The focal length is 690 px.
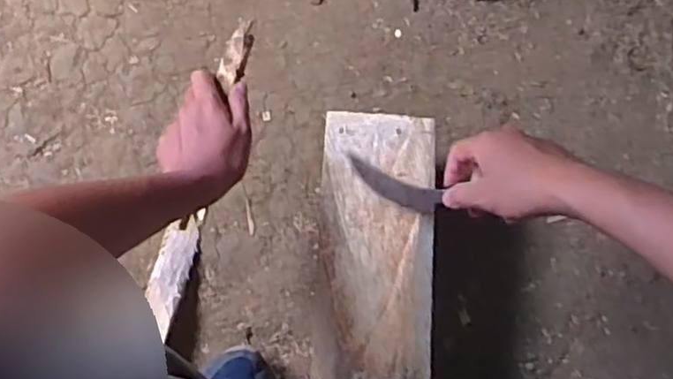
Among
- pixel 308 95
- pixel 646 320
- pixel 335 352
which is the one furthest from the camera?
pixel 308 95

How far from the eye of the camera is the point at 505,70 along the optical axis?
867 mm

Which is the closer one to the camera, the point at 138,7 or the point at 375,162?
the point at 375,162

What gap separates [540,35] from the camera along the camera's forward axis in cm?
87.9

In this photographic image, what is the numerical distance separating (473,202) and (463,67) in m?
0.341

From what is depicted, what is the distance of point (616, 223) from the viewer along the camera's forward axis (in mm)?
465

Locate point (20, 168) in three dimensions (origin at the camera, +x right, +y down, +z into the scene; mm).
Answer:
(-383, -26, 829)

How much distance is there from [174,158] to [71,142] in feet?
0.910

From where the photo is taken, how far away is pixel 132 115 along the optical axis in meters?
0.848

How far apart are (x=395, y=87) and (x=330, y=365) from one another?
36.5 cm

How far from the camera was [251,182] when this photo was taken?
82.2 centimetres

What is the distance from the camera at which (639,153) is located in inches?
32.52

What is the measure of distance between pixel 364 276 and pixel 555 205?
0.746 feet

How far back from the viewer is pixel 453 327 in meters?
0.782

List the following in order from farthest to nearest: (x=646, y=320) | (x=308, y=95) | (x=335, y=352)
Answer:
(x=308, y=95) → (x=646, y=320) → (x=335, y=352)

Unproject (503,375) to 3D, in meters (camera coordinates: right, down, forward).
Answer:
(0.184, 0.205, 0.762)

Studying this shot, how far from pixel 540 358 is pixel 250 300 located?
0.332m

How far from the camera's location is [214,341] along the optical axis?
0.784m

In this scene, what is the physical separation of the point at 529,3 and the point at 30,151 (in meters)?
0.658

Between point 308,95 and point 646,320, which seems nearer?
point 646,320

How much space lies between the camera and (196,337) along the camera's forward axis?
0.787 m

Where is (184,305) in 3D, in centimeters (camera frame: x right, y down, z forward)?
(-17.4, 13.2, 78.5)

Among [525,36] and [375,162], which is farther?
[525,36]
